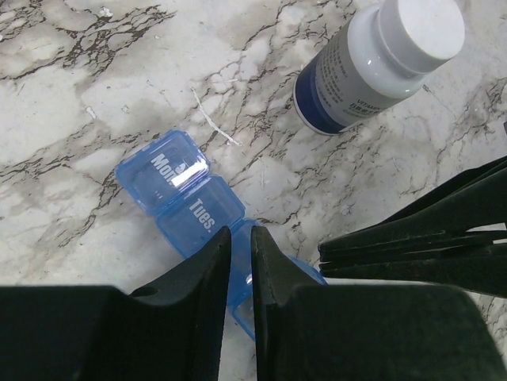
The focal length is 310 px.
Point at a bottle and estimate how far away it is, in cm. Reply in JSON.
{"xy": [379, 59], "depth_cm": 14.2}
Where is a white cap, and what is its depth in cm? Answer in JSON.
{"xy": [421, 31], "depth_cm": 12.8}
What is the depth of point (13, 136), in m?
0.147
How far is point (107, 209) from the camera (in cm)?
15.7
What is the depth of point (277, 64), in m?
0.204
